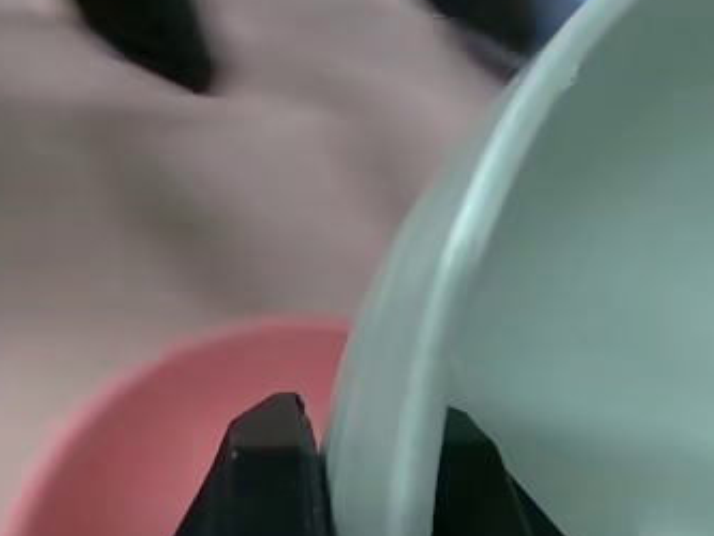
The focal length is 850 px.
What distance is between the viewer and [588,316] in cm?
12.1

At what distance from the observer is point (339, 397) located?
0.078 meters

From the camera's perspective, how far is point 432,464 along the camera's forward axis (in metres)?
0.064

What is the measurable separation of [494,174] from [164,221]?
20.3 cm

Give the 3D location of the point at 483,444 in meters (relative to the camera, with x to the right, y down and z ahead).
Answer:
(0.011, 0.016, 0.077)

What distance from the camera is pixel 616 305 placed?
0.404ft

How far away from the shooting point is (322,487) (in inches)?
2.82

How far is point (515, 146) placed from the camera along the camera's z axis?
0.217 ft

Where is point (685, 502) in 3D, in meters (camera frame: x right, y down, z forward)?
(0.049, 0.036, 0.132)

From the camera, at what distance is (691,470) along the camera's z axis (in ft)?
0.436

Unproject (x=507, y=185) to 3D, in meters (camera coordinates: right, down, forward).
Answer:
(0.011, -0.006, 0.066)

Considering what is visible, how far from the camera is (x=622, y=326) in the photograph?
0.125m

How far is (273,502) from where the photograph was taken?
0.067 m
